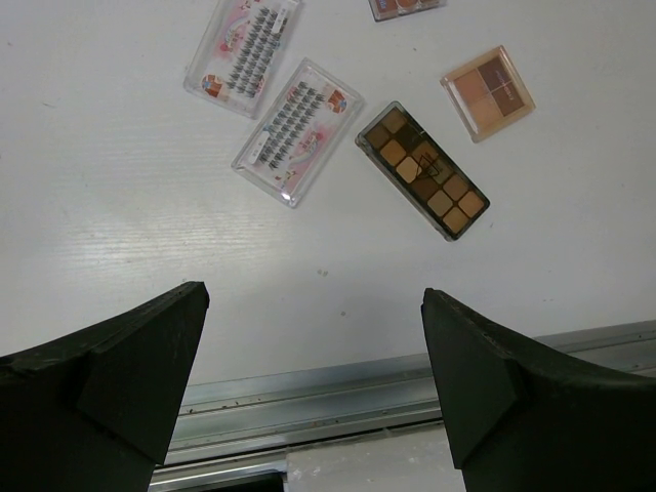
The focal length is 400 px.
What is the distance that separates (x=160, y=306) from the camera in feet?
0.379

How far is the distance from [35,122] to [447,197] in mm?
356

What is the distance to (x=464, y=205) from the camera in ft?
1.211

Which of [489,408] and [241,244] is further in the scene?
[241,244]

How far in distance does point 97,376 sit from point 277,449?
0.314 meters

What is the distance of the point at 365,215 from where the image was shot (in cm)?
36.0

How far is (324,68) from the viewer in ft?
1.174

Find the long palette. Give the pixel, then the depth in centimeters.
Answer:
(422, 170), 36.5 centimeters

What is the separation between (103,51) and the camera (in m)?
0.334

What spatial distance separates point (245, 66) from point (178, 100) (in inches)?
2.55

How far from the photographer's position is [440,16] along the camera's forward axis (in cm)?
37.4

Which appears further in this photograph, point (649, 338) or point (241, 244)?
point (649, 338)

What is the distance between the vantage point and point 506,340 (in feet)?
0.303

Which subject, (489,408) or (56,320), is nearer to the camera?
(489,408)

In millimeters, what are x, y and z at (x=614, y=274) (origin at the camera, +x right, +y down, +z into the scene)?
(282, 24, 393)

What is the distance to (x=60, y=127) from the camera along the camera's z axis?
1.077 feet

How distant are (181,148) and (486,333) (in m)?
0.311

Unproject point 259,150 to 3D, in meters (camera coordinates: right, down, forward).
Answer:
(-0.059, -0.086, 0.348)
